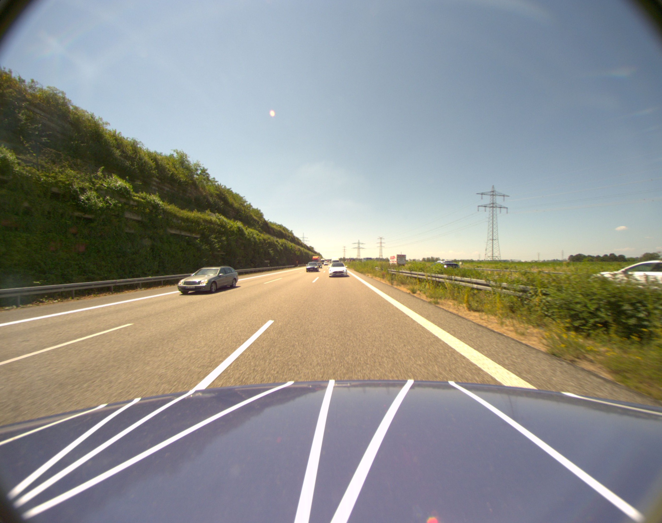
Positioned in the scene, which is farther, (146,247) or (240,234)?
(240,234)

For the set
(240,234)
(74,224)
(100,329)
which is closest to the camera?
(100,329)

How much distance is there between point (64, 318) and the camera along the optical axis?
25.8 feet

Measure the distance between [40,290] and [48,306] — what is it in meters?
0.82

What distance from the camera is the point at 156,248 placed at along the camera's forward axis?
20.8 m

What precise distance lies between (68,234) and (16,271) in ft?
12.3

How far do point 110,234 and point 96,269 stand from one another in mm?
3064

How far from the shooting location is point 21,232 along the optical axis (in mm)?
12126

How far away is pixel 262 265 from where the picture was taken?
1862 inches

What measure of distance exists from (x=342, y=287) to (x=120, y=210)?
59.0 ft

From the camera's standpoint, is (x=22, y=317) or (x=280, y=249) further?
(x=280, y=249)

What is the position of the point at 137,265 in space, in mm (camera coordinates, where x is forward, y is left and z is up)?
(18269, 15331, -114)

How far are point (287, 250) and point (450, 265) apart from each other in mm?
54845

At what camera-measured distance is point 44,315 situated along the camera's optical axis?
8474 mm

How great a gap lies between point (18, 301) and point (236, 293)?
8.33 meters

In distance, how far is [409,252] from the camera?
196 ft

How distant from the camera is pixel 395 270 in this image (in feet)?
64.8

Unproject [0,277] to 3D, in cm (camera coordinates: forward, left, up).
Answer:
(1062, 1516, -59)

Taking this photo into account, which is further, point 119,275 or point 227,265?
point 227,265

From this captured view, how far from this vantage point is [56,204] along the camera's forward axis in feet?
45.7

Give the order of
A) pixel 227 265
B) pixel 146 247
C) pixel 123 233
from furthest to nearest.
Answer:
pixel 227 265 → pixel 146 247 → pixel 123 233

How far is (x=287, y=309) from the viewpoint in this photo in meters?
8.27

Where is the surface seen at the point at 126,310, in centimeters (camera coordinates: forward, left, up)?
(886, 784, -178)
